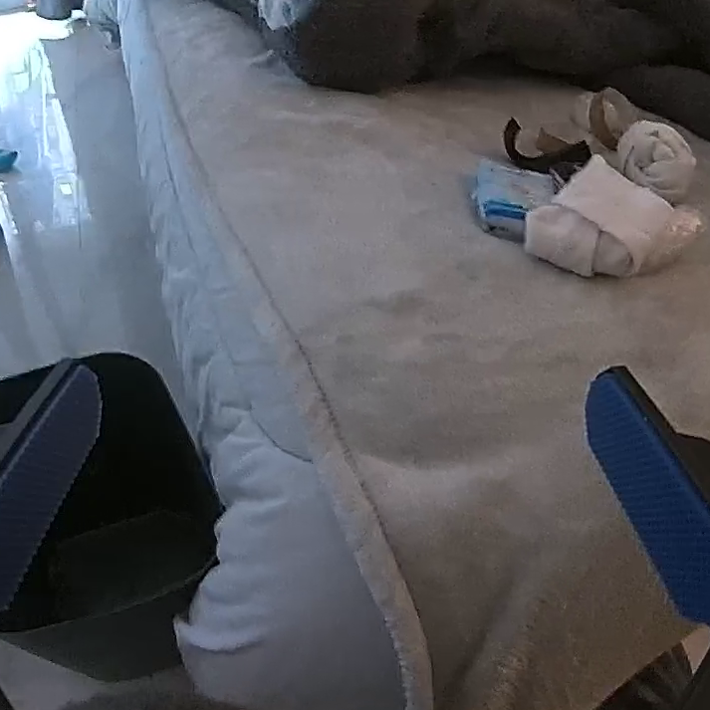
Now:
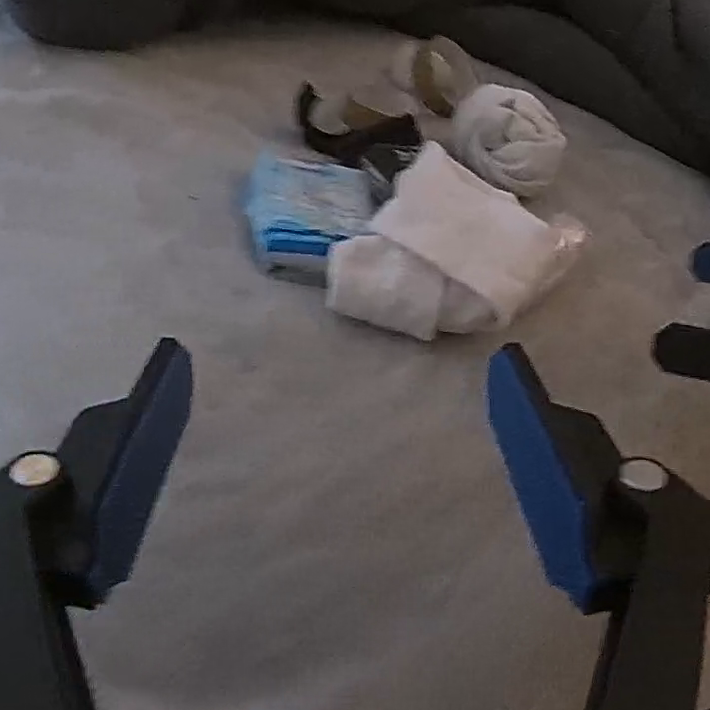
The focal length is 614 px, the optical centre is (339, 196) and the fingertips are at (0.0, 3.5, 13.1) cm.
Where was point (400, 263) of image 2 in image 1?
[571, 221]
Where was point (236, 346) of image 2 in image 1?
[465, 266]
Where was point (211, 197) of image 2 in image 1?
[447, 185]
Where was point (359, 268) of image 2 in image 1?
[545, 224]
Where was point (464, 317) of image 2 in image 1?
[611, 258]
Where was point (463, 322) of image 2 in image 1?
[610, 263]
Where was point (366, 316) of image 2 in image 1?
[548, 256]
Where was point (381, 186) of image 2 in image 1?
[563, 186]
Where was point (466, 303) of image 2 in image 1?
[612, 248]
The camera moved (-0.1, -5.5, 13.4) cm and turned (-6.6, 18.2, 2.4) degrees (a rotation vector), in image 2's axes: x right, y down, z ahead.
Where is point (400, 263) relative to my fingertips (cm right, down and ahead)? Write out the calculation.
In image 1: (571, 221)
Lens distortion: small
Without the rotation = (571, 221) rotated by (6.6, -18.2, -2.4) degrees = (365, 145)
Parallax in y = 145 - 263 = -118 px
Pixels from centre = 145 - 196 = -51 px
Depth = (focal length * move down - pixels from centre * move ahead) / parallax = (614 * (-5.5) - (-51) * 13.4) / (-118) = (-3377 - (-683.4)) / (-118) = -2693.6 / (-118) = 22.8 cm
Right of the camera = (x - centre x) * depth / focal length = (400 - 339) * 22.8 / 614 = 2.3 cm
Down from the camera = (y - centre y) * depth / focal length = (263 - 196) * 22.8 / 614 = 2.5 cm
Offset = (right, down, depth) - fingertips = (2.3, 2.5, 22.8) - (0.0, 3.5, 13.1) = (2.3, -1.0, 9.7) cm
Is that point where the fingertips would close? no
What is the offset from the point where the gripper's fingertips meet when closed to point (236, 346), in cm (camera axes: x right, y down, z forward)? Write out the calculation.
In image 1: (465, 266)
Lens distortion: small
Without the rotation = (465, 266) rotated by (6.6, -18.2, -2.4) degrees = (269, 193)
Parallax in y = 193 - 346 = -153 px
Pixels from centre = 193 - 196 = -3 px
Depth = (focal length * move down - pixels from centre * move ahead) / parallax = (614 * (-5.5) - (-3) * 13.4) / (-153) = (-3377 - (-40.2)) / (-153) = -3336.8 / (-153) = 21.8 cm
Right of the camera ~ -3.8 cm
Down from the camera ~ 5.5 cm
Offset = (right, down, depth) - fingertips = (-3.8, 5.5, 21.8) - (0.0, 3.5, 13.1) = (-3.8, 2.0, 8.7) cm
Is that point where the fingertips would close? no
